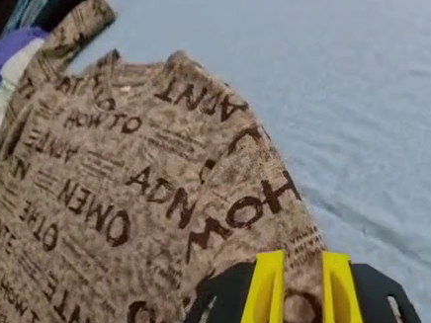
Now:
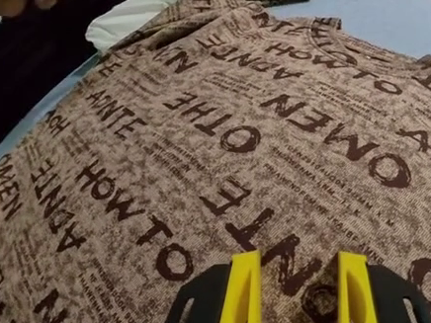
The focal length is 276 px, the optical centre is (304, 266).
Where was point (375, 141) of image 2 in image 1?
[111, 204]
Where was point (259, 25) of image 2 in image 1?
[65, 92]
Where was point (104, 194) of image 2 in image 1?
[13, 300]
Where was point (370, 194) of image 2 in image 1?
[107, 259]
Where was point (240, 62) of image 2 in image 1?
[49, 152]
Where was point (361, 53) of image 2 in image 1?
[122, 88]
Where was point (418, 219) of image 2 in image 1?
[132, 269]
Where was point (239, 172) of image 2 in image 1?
[54, 267]
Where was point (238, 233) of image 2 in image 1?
[60, 311]
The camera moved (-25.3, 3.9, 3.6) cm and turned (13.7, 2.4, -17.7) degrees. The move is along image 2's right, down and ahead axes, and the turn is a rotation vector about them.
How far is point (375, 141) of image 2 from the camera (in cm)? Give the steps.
Match in image 1: (111, 204)
Lens distortion: too large to triangulate
Depth ≈ 21.8 cm
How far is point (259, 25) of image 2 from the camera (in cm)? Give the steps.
Match in image 1: (65, 92)
Lens distortion: too large to triangulate
Depth ≈ 31.8 cm
